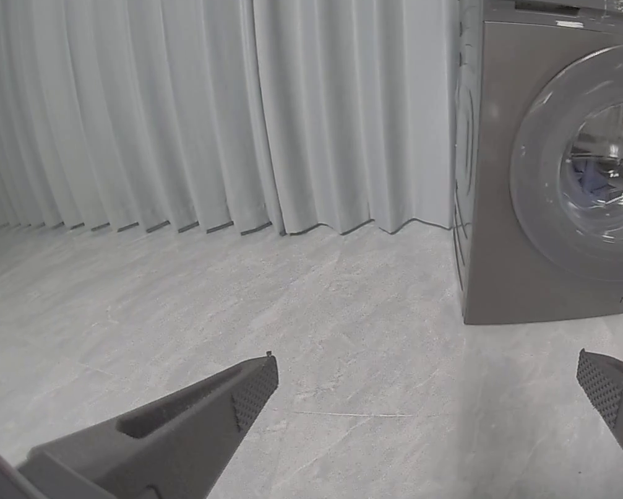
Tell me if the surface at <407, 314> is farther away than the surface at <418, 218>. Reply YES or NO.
NO
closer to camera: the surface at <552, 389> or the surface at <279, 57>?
surface at <552, 389>
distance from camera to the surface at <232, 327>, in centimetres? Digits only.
95.9
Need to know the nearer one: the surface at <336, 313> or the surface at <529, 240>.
surface at <529, 240>
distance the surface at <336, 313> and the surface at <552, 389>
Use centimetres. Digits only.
59.0
